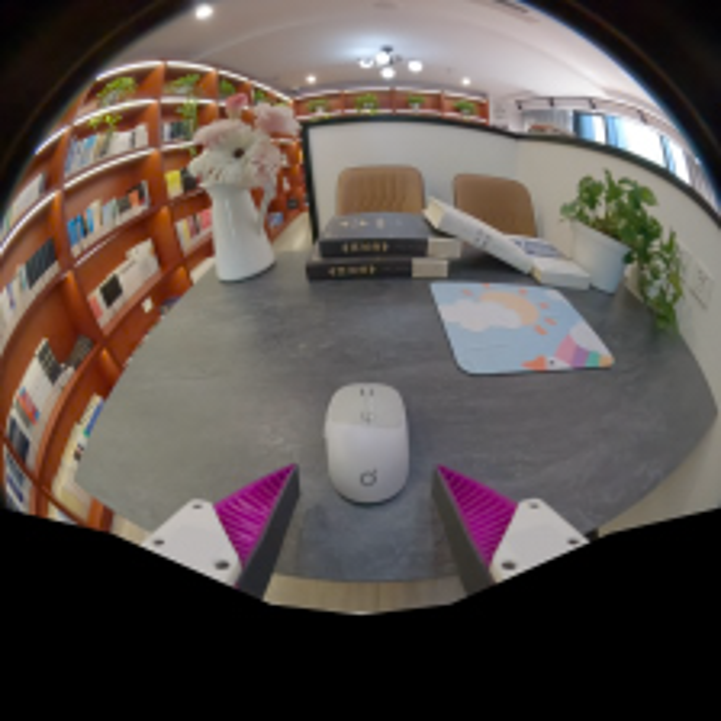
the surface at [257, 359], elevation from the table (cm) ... 0.0
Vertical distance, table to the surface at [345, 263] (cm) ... 2.9
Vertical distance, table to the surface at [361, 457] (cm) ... 3.3
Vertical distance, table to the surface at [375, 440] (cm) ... 3.7
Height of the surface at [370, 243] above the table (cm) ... 5.4
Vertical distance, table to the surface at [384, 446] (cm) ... 3.5
